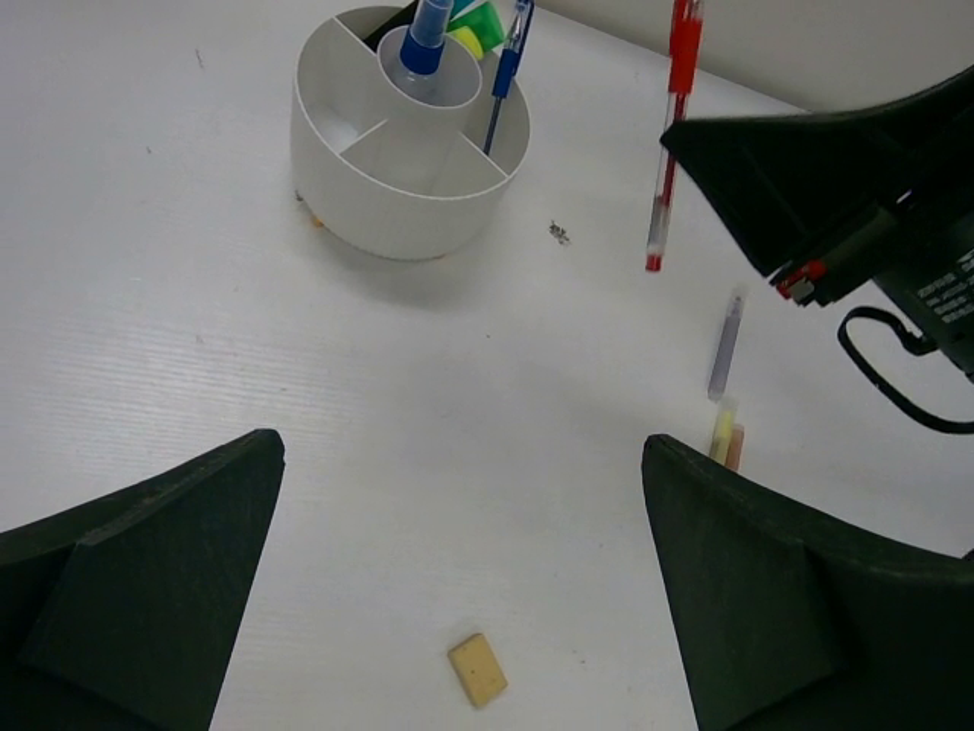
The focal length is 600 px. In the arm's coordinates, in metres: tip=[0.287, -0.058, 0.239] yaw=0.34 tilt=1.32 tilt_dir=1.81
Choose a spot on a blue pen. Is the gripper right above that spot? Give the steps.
Blue pen: pixel (519, 31)
Going straight down, the gripper lands at: (336, 552)
Offset right in the picture: about 0.065 m
Offset up in the picture: about 0.305 m
Picture right, in the arm's axes = (cos(yaw), sin(yaw)) = (cos(0.34), sin(0.34)) = (0.943, 0.333)
Picture up, in the arm's axes = (-sin(yaw), cos(yaw)) = (-0.333, 0.943)
Move = offset right * picture right + offset up * picture up = 0.065 * (0.943, 0.333) + 0.305 * (-0.333, 0.943) = (-0.040, 0.309) m
Target = tip + move = (0.287, -0.058) + (-0.040, 0.309) = (0.247, 0.251) m
Length of the move = sqrt((-0.040)^2 + 0.309^2) = 0.312 m
Lined up (within 0.02 m)? 0.312 >= 0.02, so no
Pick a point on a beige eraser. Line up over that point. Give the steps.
Beige eraser: pixel (475, 663)
Going straight down, the gripper lands at: (336, 552)
Offset right in the picture: about 0.082 m
Offset up in the picture: about -0.058 m
Picture right, in the arm's axes = (cos(yaw), sin(yaw)) = (cos(0.34), sin(0.34)) = (0.943, 0.333)
Picture up, in the arm's axes = (-sin(yaw), cos(yaw)) = (-0.333, 0.943)
Move = offset right * picture right + offset up * picture up = 0.082 * (0.943, 0.333) + (-0.058) * (-0.333, 0.943) = (0.097, -0.027) m
Target = tip + move = (0.287, -0.058) + (0.097, -0.027) = (0.384, -0.085) m
Length of the move = sqrt(0.097^2 + (-0.027)^2) = 0.101 m
Lined up before the move (within 0.02 m)? 0.101 >= 0.02, so no
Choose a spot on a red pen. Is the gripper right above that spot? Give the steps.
Red pen: pixel (681, 72)
Going straight down, the gripper lands at: (336, 552)
Offset right in the picture: about 0.097 m
Offset up in the picture: about 0.176 m
Picture right, in the arm's axes = (cos(yaw), sin(yaw)) = (cos(0.34), sin(0.34)) = (0.943, 0.333)
Picture up, in the arm's axes = (-sin(yaw), cos(yaw)) = (-0.333, 0.943)
Move = offset right * picture right + offset up * picture up = 0.097 * (0.943, 0.333) + 0.176 * (-0.333, 0.943) = (0.033, 0.198) m
Target = tip + move = (0.287, -0.058) + (0.033, 0.198) = (0.320, 0.140) m
Length of the move = sqrt(0.033^2 + 0.198^2) = 0.201 m
Lined up (within 0.02 m)? 0.201 >= 0.02, so no
